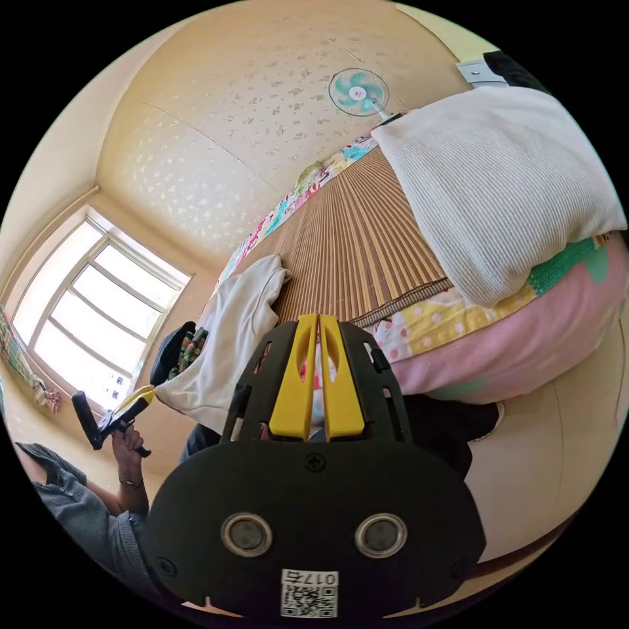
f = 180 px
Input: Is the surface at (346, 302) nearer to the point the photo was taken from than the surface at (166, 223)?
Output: Yes.
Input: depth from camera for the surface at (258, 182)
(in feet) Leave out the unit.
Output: 4.3
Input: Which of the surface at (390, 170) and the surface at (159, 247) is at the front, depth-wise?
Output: surface at (390, 170)
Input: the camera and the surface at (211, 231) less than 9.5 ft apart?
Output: Yes.
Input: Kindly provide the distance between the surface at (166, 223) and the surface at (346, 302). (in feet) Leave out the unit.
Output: 8.2
